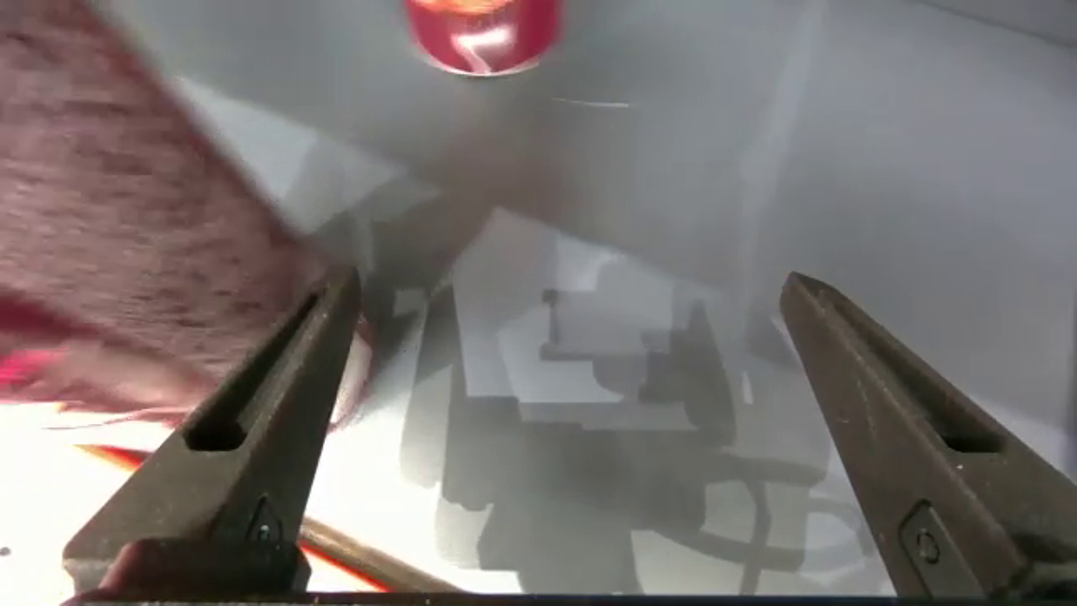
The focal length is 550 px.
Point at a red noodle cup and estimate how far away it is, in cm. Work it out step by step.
Location: (480, 36)
Edge pixels: (416, 37), (556, 37)
Size in the image = 556 - 416 = 140 px
Real size ≈ 5.8 cm
Depth = focal length × real size / size in the image = 550 × 5.8 / 140 = 22.8 cm
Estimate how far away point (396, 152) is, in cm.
21.4
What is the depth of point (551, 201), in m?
0.21
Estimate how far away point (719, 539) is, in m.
0.16
